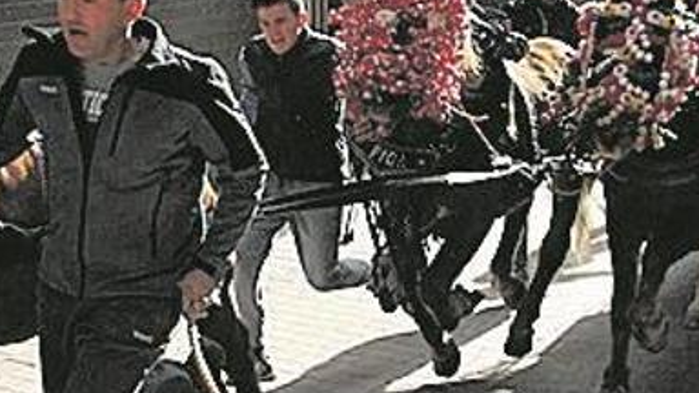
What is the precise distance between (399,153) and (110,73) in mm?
3221

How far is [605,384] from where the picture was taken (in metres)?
8.48

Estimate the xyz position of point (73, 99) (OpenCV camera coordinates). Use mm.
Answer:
(-781, -276, 5759)

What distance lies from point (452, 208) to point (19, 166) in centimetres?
299

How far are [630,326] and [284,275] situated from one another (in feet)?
13.0

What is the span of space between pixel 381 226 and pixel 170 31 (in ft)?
24.5

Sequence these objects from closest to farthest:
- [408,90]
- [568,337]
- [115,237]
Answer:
[115,237] → [408,90] → [568,337]

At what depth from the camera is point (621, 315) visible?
8567 mm

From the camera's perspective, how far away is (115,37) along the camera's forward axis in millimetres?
5656

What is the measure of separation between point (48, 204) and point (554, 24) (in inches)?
280

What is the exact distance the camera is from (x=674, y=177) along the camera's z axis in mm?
8432

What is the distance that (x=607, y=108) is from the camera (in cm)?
818

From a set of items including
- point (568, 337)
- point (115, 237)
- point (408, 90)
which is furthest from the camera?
point (568, 337)

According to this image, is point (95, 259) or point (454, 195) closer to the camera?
point (95, 259)

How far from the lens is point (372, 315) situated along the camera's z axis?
10.9 m

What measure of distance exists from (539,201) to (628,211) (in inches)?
237

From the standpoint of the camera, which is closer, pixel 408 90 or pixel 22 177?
pixel 22 177

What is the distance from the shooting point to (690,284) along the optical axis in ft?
38.1

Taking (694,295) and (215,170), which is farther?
(694,295)

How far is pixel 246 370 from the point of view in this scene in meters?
7.33

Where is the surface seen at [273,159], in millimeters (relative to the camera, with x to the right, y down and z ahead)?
(-320, -158, 8626)

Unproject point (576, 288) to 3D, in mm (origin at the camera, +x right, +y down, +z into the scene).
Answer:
(1299, 528, 11691)

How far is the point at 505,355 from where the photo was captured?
31.9 ft
